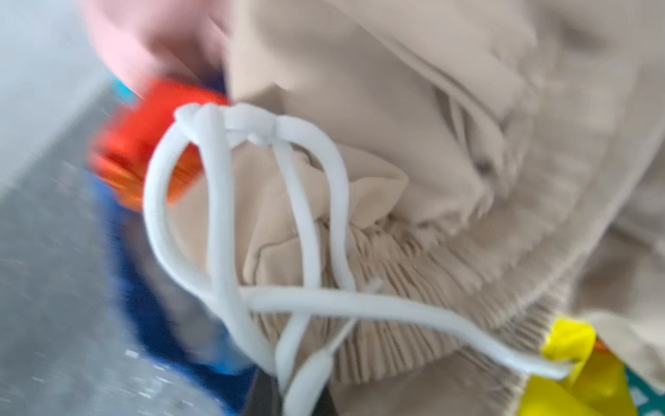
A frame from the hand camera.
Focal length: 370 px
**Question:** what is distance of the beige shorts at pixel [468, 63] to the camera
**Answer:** 141 mm or so.

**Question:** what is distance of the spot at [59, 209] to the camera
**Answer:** 410 mm or so.

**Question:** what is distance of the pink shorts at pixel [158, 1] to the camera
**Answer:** 195 mm or so.

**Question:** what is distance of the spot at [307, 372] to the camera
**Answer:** 86 mm or so.

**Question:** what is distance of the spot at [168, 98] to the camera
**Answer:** 206 mm or so.

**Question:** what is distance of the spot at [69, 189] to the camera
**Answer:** 406 mm or so.

